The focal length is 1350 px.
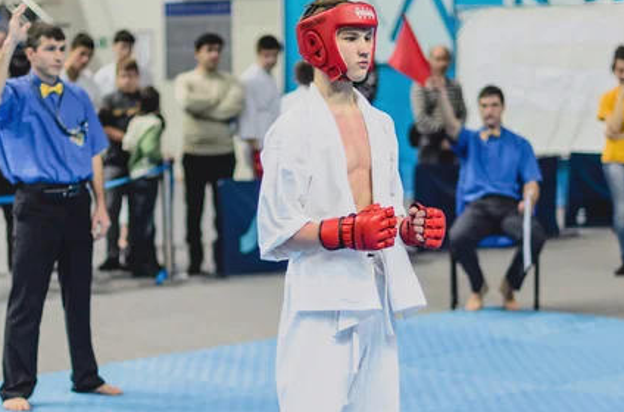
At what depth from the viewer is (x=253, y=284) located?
34.9ft

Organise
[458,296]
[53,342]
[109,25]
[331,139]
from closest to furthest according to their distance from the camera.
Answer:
[331,139] < [53,342] < [458,296] < [109,25]

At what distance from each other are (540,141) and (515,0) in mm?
1770

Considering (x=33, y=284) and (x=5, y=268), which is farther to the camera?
(x=5, y=268)

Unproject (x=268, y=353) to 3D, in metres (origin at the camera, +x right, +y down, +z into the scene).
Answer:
(-0.26, 0.87, 7.97)

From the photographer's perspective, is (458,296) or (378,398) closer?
(378,398)

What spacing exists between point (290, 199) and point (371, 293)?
0.37m

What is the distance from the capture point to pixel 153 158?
10.9 meters

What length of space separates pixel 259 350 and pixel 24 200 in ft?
6.96

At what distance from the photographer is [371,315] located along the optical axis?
13.3ft

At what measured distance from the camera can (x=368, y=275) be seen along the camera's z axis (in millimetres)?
4071

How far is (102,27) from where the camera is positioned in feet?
73.0

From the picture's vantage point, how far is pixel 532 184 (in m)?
9.17

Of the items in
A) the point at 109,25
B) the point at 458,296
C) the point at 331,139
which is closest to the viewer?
the point at 331,139

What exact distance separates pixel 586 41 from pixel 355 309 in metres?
12.7

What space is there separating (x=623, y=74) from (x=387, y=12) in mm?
7781

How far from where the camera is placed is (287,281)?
415cm

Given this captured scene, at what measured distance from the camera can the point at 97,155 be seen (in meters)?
7.00

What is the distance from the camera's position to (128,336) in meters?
8.56

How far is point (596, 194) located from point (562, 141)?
1.97 metres

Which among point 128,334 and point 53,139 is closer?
point 53,139

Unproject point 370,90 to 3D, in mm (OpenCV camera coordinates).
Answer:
(480, -954, 11218)

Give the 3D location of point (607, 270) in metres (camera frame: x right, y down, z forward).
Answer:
(2.46, 0.54, 11.34)
